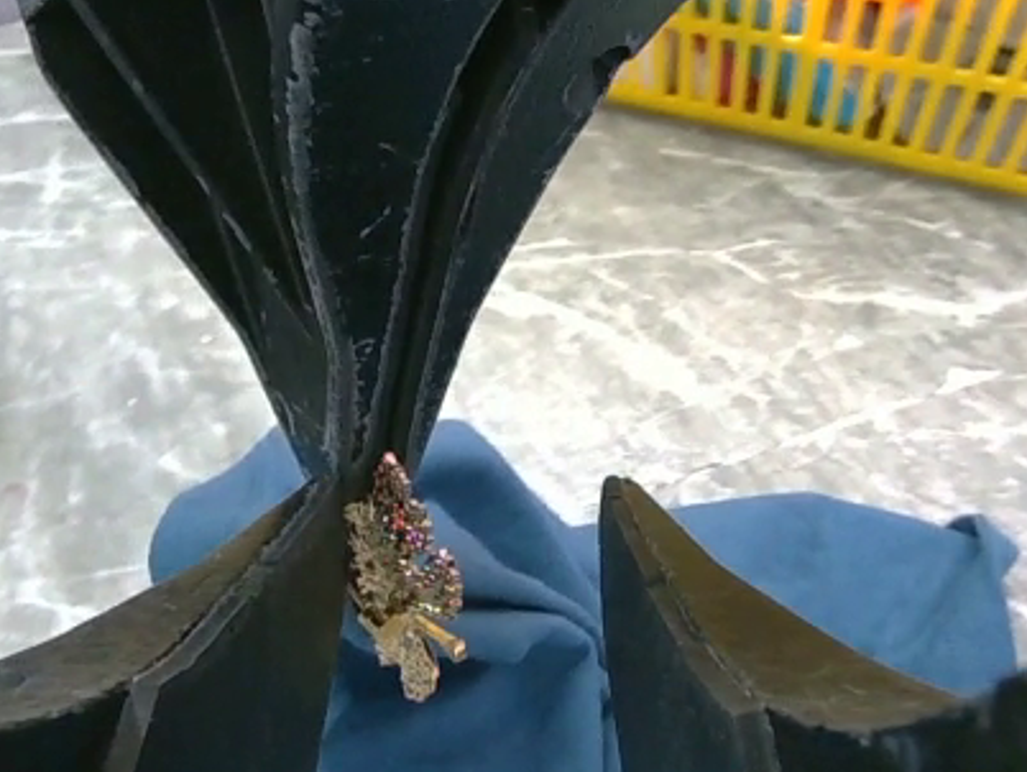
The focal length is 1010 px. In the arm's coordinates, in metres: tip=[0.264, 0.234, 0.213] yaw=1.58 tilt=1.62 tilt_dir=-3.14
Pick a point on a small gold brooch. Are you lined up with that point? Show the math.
Small gold brooch: at (402, 581)
Going straight down, the gripper lands at: (468, 499)
Gap right in the picture ≈ -0.009 m
Gap up in the picture ≈ -0.011 m
Picture right, in the arm's axes = (cos(yaw), sin(yaw)) = (cos(1.58), sin(1.58)) = (-0.009, 1.000)
Picture up, in the arm's axes = (-sin(yaw), cos(yaw)) = (-1.000, -0.009)
Move = gap right × picture right + gap up × picture up = -0.009 × (-0.009, 1.000) + (-0.011) × (-1.000, -0.009) = (0.011, -0.009) m
New position = tip + move = (0.264, 0.234) + (0.011, -0.009) = (0.275, 0.225) m
Distance to move = √(0.011² + (-0.009)²) = 0.014 m
Lined up (within 0.02 m)? 0.014 < 0.02, so yes
